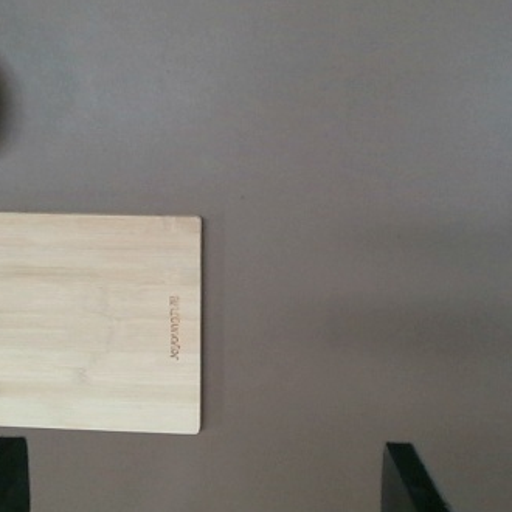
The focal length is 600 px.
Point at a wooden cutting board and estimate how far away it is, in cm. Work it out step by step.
Pixel: (78, 307)
Opposite edges: (41, 428), (46, 215)
Span in the image = sqrt((46 - 41)**2 + (428 - 215)**2) = 213 px
True span ~ 23.6 cm
Distance = focal length * true span / span in the image = 600 * 23.6 / 213 = 66.5 cm
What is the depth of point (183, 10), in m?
0.59
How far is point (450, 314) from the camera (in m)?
0.64
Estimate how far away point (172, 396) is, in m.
0.65
